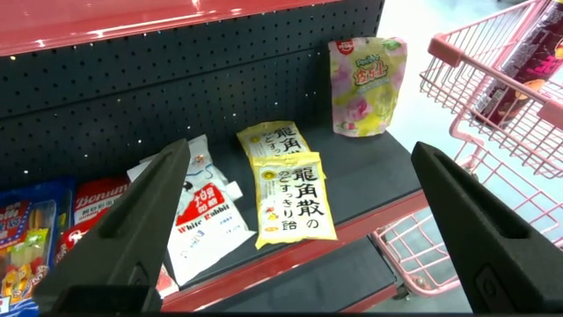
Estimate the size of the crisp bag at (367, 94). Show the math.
True size ≈ 20.1 cm
Opposite edges: (367, 38), (367, 135)
Size in the image = 135 − 38 = 97 px
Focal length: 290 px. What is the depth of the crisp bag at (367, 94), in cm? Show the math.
Distance = focal length × true size ÷ size in the image = 290 × 20.1 ÷ 97 = 60.1 cm
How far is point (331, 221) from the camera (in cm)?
48.9
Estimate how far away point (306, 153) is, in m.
0.590
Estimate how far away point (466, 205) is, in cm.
9.0
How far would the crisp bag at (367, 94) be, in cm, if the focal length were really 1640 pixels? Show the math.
Distance = focal length × true size ÷ size in the image = 1640 × 20.1 ÷ 97 = 339.8 cm
